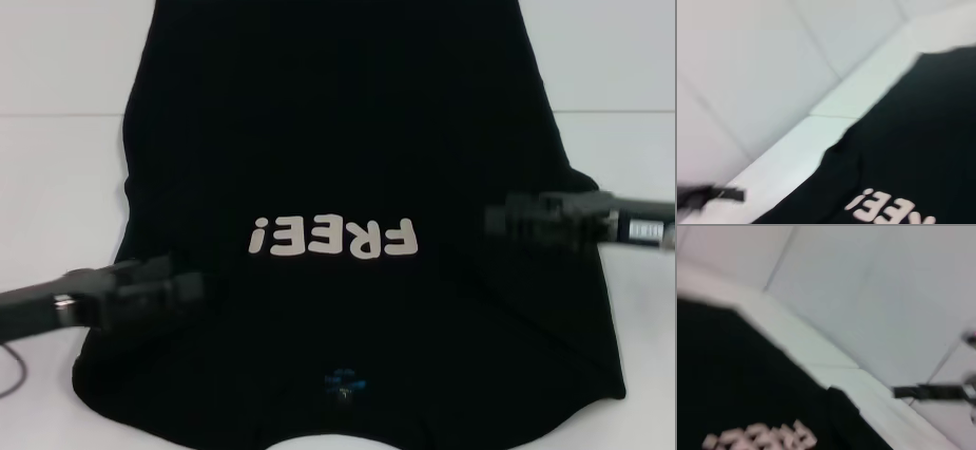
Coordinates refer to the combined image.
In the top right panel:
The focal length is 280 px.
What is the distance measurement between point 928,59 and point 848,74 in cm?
33.4

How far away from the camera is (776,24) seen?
2.833ft

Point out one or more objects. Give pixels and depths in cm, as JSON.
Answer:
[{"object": "shirt", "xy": [920, 134], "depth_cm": 49.4}]

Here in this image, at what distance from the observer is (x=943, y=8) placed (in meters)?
0.98

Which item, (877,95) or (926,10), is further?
(926,10)

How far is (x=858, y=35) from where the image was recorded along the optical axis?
40.73 inches

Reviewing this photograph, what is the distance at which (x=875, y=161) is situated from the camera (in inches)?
19.56

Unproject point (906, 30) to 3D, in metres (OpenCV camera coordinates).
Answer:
(0.278, -0.297, 1.026)

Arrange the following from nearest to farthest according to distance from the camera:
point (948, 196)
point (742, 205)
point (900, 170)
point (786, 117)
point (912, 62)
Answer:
1. point (948, 196)
2. point (900, 170)
3. point (742, 205)
4. point (912, 62)
5. point (786, 117)

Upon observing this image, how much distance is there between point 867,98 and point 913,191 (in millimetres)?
369

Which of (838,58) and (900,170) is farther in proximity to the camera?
(838,58)

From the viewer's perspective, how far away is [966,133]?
43.7 centimetres

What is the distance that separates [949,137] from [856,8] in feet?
2.33

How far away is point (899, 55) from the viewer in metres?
0.87

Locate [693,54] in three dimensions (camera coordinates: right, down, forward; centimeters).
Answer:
(-35.7, -15.2, 74.8)

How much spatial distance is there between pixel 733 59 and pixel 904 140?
1.779 ft

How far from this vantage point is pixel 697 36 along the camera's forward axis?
74.9 cm

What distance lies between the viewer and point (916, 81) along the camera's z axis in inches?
26.17
